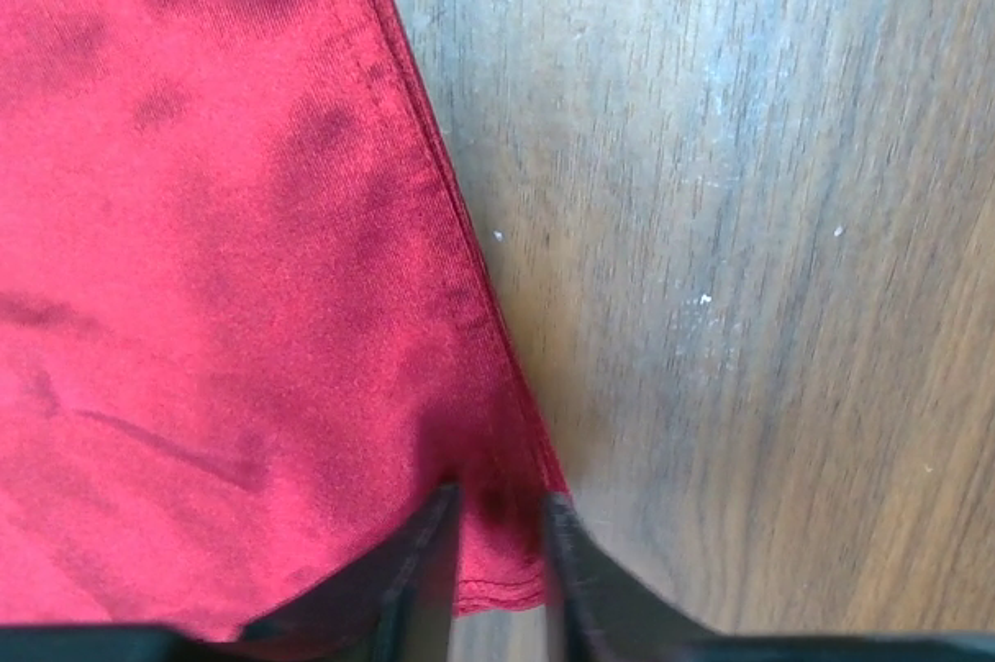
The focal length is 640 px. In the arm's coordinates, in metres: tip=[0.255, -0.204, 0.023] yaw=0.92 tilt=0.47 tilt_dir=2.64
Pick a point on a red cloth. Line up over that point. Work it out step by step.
Red cloth: at (256, 351)
Where the gripper would land: (502, 490)
Error right in the picture ≈ -0.055 m
Error up in the picture ≈ 0.035 m
Picture right, in the arm's axes = (cos(yaw), sin(yaw)) = (cos(0.92), sin(0.92)) = (0.606, 0.796)
Picture up, in the arm's axes = (-sin(yaw), cos(yaw)) = (-0.796, 0.606)
Move = error right × picture right + error up × picture up = -0.055 × (0.606, 0.796) + 0.035 × (-0.796, 0.606) = (-0.061, -0.023) m
New position = tip + move = (0.255, -0.204) + (-0.061, -0.023) = (0.194, -0.227) m
Length of the move = √((-0.061)² + (-0.023)²) = 0.065 m
Lined up already (within 0.02 m)? 0.065 ≥ 0.02, so no
